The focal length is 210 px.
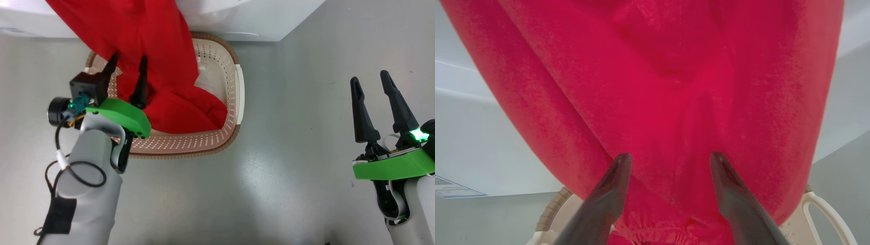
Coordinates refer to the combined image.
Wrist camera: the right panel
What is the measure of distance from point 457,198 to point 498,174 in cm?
14.3

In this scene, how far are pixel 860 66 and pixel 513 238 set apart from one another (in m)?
0.46

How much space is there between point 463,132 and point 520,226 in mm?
219

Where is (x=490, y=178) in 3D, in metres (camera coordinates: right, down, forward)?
(-0.206, 0.071, 0.269)

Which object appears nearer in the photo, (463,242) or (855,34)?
(855,34)

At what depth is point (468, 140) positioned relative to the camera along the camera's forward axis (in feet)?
0.60

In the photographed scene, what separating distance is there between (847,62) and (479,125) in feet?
0.91

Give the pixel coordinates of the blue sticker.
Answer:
(435, 184)

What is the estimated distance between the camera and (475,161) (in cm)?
22.2

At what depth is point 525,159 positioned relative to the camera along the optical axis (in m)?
0.23

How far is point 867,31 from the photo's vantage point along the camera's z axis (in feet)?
0.34

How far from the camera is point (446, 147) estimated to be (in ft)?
0.63

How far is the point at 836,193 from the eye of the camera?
0.33 m

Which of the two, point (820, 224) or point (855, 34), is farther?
point (820, 224)

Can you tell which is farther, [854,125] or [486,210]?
[486,210]

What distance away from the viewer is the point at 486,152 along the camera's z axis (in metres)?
0.21

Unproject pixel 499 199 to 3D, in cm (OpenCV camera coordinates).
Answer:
(-25.1, 12.6, 34.7)

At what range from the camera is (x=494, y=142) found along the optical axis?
19.3 cm
